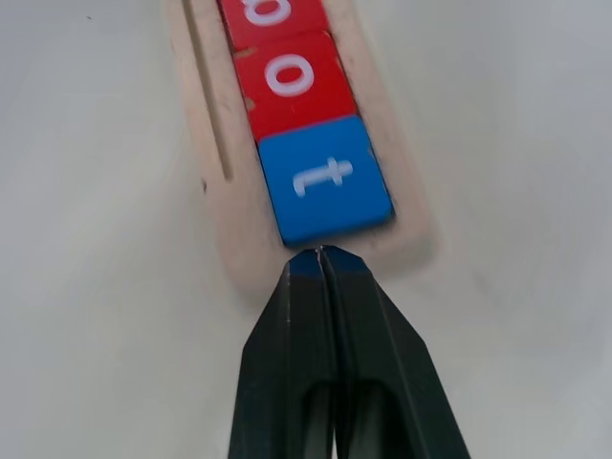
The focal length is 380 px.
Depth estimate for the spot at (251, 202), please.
10.4 centimetres
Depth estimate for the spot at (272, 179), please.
10.2 centimetres
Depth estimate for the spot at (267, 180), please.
10.2 centimetres
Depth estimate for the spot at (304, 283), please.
7.3 centimetres
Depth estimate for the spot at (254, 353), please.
6.3 centimetres
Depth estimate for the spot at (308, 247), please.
9.8 centimetres
